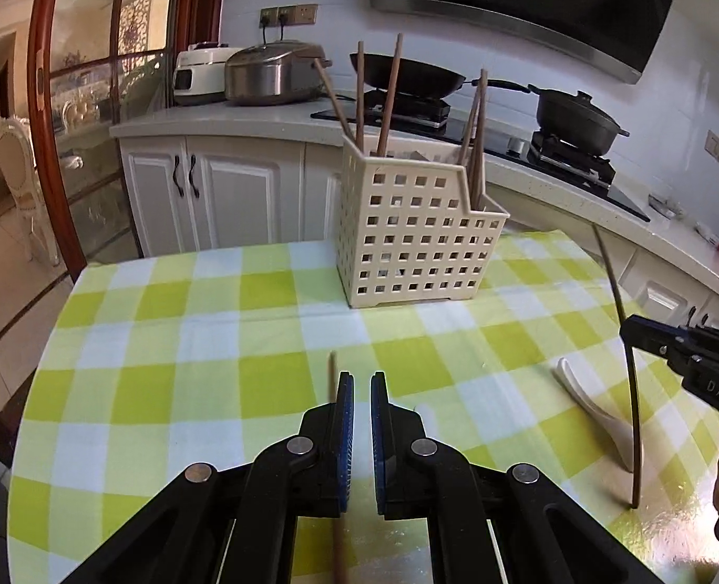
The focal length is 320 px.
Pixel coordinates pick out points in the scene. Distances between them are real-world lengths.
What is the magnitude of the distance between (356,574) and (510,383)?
0.198m

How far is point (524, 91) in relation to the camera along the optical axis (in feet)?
2.292

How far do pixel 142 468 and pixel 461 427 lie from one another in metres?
0.233

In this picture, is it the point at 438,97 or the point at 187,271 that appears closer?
the point at 187,271

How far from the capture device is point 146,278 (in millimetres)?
310

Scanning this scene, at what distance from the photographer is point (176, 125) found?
2.200 ft

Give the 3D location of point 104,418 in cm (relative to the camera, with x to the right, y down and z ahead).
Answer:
(-19.9, 9.5, 17.9)

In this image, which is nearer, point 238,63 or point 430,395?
point 430,395

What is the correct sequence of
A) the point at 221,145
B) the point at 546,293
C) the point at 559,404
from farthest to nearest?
the point at 221,145 → the point at 546,293 → the point at 559,404

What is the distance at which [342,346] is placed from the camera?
0.270 m

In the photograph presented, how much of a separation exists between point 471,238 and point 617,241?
46.3 cm

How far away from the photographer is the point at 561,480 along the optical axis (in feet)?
0.589

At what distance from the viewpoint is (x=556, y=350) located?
0.290 m

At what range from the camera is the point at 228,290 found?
1.014 feet

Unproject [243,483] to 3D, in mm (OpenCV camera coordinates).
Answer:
(-30, 48, 68)

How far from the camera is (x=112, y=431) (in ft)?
0.567

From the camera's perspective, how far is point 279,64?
0.730m

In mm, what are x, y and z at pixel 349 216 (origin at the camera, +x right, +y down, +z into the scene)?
(-8, -65, 274)

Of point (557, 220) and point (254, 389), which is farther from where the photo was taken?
point (557, 220)

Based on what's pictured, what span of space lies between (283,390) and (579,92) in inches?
35.83

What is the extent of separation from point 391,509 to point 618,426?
270 mm

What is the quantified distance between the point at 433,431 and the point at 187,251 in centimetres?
101.1

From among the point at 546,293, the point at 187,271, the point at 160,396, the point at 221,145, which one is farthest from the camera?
the point at 221,145
